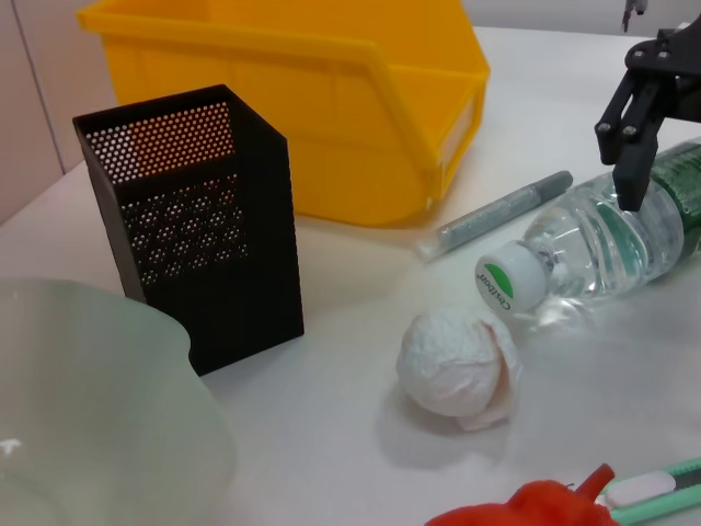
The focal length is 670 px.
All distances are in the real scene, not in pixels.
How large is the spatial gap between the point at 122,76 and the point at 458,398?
28.1 centimetres

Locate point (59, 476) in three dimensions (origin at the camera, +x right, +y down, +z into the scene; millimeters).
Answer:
(-115, 85, 273)

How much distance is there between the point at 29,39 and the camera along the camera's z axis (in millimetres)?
426

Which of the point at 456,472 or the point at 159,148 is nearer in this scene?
the point at 456,472

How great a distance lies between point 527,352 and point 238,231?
15.2 centimetres

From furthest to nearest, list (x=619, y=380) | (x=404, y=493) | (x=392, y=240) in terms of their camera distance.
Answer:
(x=392, y=240)
(x=619, y=380)
(x=404, y=493)

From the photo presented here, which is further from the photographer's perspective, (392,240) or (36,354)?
(392,240)

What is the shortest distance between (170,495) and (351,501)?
71 mm

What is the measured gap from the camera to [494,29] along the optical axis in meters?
0.71

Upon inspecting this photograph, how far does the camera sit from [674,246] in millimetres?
338

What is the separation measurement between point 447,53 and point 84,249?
26.5 centimetres

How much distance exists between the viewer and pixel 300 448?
11.21 inches

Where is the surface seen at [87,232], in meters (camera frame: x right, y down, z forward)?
(-0.161, -0.021, 0.421)

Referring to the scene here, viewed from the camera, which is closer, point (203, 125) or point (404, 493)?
point (404, 493)

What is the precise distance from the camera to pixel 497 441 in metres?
0.28

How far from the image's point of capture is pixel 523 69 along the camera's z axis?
24.36 inches

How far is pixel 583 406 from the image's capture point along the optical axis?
0.981ft

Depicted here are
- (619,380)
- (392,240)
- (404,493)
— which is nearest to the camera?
(404,493)

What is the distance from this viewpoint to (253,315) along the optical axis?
31.5 centimetres

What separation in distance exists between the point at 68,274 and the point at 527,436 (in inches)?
10.46

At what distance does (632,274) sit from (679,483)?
0.355 feet

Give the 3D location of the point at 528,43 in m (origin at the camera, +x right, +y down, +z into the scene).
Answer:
(0.185, -0.223, 0.674)

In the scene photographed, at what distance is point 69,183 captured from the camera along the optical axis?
0.47 m
